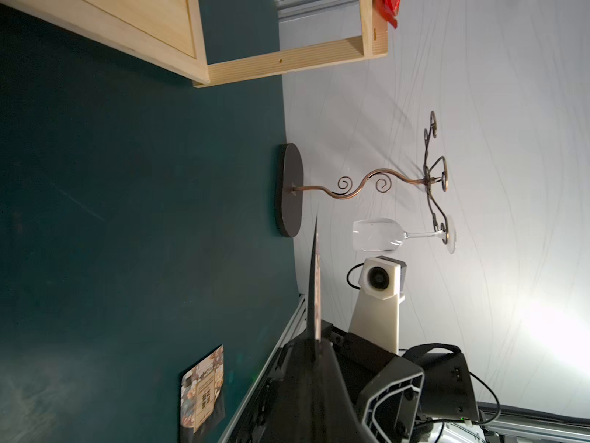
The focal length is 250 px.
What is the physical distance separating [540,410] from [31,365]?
0.985 m

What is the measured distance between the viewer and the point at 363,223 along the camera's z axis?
489mm

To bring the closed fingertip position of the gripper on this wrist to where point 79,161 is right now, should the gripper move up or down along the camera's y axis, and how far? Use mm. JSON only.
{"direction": "up", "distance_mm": 89}

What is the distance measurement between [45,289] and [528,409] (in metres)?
0.983

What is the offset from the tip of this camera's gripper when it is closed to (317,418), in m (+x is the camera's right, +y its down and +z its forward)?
(-0.002, -0.003, -0.035)

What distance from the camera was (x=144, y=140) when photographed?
24.8 cm

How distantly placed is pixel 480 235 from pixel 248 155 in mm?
576

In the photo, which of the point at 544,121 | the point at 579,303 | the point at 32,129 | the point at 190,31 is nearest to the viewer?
the point at 32,129

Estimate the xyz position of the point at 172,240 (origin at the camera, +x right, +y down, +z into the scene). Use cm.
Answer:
(-13.1, 1.9, 27.9)

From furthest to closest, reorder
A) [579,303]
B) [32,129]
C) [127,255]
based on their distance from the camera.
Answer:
[579,303]
[127,255]
[32,129]

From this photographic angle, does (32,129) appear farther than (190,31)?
No

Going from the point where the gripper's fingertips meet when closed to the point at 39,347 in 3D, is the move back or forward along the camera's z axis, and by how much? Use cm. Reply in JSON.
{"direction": "forward", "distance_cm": 7.8}

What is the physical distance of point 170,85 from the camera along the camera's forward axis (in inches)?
10.93

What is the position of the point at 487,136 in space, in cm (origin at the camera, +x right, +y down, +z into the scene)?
(45.3, -18.7, 54.4)

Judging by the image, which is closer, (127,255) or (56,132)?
(56,132)

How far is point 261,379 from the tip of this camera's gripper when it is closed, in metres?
0.443

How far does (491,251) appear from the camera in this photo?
0.579m

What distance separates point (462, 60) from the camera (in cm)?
53.4

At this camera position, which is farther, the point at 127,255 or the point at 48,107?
the point at 127,255

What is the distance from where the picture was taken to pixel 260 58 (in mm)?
274

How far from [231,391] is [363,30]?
1.470 ft

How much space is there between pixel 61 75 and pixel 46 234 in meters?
0.105

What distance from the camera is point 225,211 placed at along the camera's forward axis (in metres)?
0.373

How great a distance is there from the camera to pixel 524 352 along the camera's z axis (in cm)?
59.5

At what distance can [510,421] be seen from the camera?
603 mm

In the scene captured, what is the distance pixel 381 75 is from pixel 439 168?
0.845 feet

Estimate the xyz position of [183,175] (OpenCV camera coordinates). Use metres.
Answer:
(-0.127, -0.050, 0.294)
